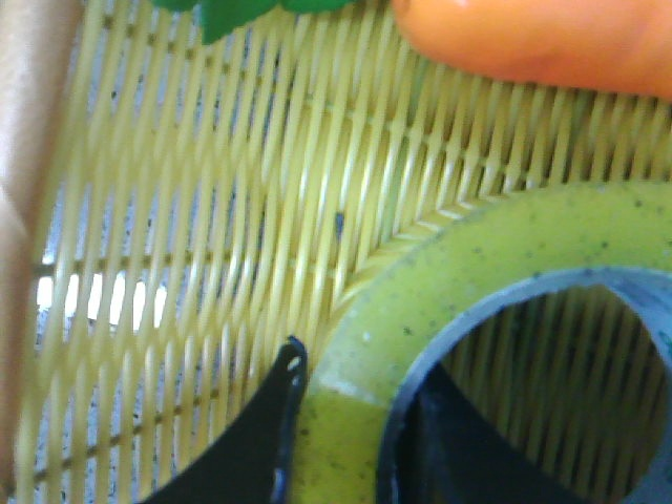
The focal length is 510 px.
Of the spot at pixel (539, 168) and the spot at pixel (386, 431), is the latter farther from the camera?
nope
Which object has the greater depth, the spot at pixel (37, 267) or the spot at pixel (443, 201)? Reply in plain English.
The spot at pixel (443, 201) sits farther back.
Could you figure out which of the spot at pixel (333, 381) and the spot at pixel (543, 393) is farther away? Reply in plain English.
the spot at pixel (543, 393)
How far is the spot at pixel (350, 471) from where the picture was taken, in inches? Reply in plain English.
Its depth is about 3.2 inches.
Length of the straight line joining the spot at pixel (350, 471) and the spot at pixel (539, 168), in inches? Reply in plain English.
3.9 inches or so.
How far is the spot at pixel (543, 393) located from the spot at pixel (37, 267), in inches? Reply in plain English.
Somewhere around 5.0 inches.
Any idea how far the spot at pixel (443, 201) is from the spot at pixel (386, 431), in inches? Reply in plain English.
Close to 3.1 inches.
